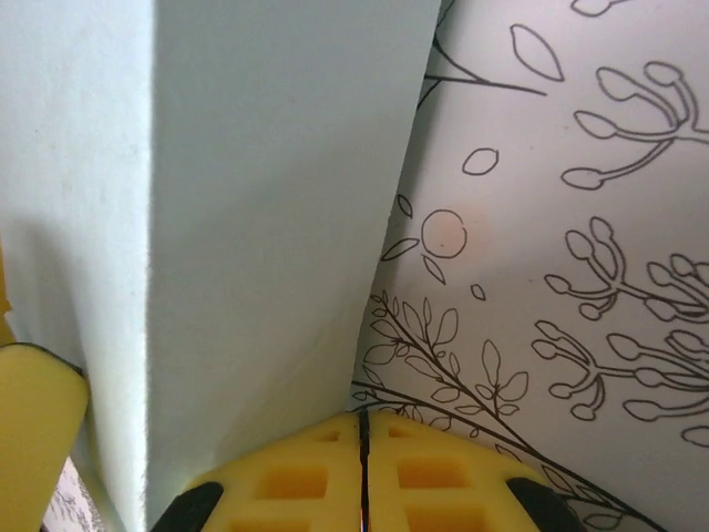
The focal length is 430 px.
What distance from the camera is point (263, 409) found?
0.232ft

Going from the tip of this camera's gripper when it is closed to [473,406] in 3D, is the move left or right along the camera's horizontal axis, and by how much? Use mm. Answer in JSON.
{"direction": "right", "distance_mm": 20}

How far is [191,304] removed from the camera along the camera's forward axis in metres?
0.056

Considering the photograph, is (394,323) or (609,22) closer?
(609,22)

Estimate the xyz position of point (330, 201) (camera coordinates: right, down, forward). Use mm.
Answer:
(-4, -10, 66)

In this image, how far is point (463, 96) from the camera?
0.071 metres

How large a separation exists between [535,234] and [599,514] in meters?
0.044

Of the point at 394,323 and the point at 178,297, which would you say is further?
the point at 394,323

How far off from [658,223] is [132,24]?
0.218 feet

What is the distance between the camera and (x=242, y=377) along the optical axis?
0.066m

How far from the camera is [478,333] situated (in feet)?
0.245

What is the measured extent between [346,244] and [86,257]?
0.135 feet

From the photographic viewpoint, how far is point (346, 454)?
7.0 cm

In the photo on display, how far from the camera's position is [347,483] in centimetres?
6.2

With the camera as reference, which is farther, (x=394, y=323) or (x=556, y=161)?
(x=394, y=323)

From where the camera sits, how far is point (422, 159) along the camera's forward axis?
0.254 ft

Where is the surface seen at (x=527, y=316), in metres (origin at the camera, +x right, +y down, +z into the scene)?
(0.027, 0.008, 0.069)

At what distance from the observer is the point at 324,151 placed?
6.2cm

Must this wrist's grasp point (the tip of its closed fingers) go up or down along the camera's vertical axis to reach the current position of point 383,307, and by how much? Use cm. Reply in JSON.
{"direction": "up", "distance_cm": 2.7}

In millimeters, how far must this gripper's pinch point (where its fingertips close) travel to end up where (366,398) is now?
7

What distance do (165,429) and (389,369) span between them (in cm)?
4.4

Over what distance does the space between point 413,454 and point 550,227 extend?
4.2cm

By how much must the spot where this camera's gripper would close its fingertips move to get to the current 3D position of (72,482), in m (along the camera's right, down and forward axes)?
(-0.176, 0.097, 0.169)

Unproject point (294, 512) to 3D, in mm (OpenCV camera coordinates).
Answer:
(-8, 33, 57)
